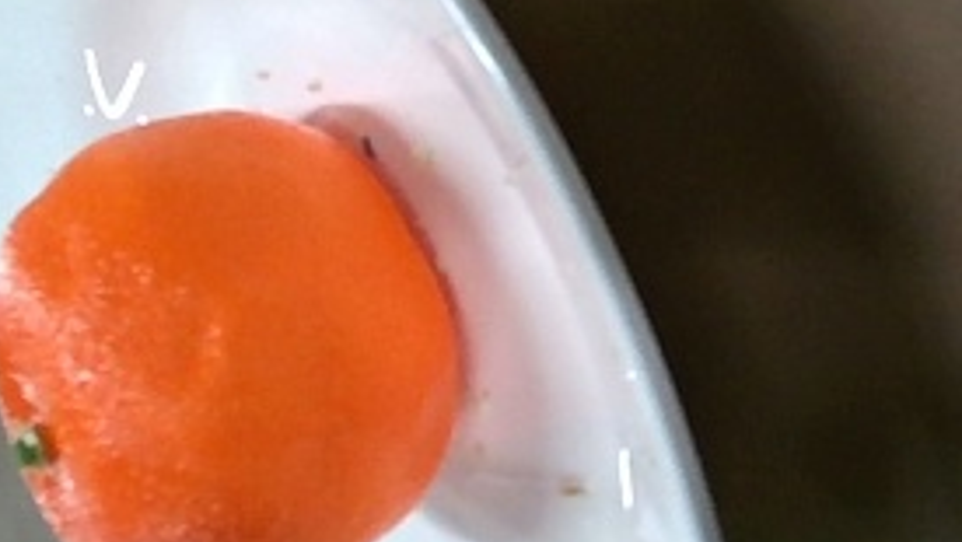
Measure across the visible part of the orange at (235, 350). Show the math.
Physical span: about 6.3 cm
Endpoints: (13, 440), (442, 268)
Apparent span = sqrt((442 - 13)^2 + (440 - 268)^2) = 462 px
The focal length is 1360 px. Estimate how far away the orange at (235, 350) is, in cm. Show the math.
Depth = focal length * physical span / apparent span = 1360 * 6.3 / 462 = 18.5 cm
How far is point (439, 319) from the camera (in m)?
0.193
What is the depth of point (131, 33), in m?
0.238
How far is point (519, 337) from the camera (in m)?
0.190
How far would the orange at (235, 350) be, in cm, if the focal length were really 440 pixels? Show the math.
Depth = focal length * physical span / apparent span = 440 * 6.3 / 462 = 6.0 cm
